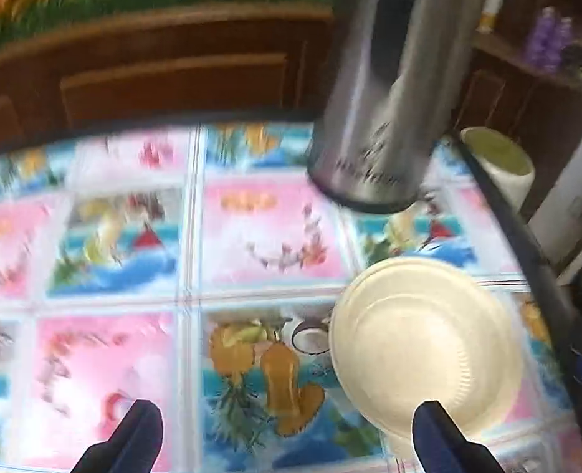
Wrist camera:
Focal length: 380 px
depth of the tablecloth near (280, 229)
(a) 2197 millimetres
(b) 346 millimetres
(c) 641 millimetres
(d) 1186 millimetres
Answer: b
I'd like the distance from the camera to the bench near (177, 88).
(a) 1014 millimetres
(b) 2908 millimetres
(c) 1717 millimetres
Answer: a
Depth reading at pixel (472, 182)?
(a) 428 millimetres
(b) 674 millimetres
Answer: a
The wooden cabinet near (143, 80) and the steel thermos jug near (392, 67): which is further from the camera?
(a) the wooden cabinet
(b) the steel thermos jug
Answer: a
What distance separates pixel (28, 349) from the camera?
(a) 245 millimetres
(b) 141 millimetres
Answer: a
From the camera's point of view, is the bowl near (426, 344) more than 200 millimetres away?
(a) Yes
(b) No
Answer: a
If you measured from the camera, how much farther would pixel (5, 227) be than pixel (143, 344)?
(a) 141 millimetres
(b) 70 millimetres
(c) 99 millimetres
(d) 200 millimetres
Answer: b
